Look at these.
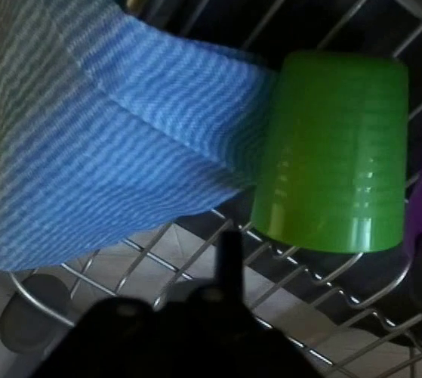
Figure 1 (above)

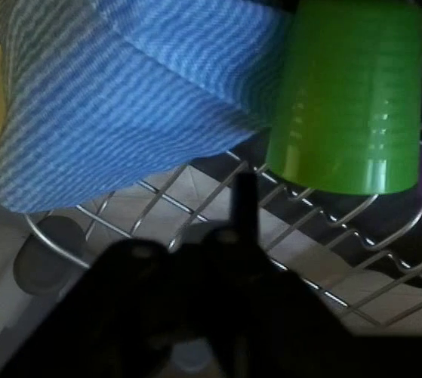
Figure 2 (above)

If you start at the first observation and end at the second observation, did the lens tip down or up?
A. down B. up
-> A
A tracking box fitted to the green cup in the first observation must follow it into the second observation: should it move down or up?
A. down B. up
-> B
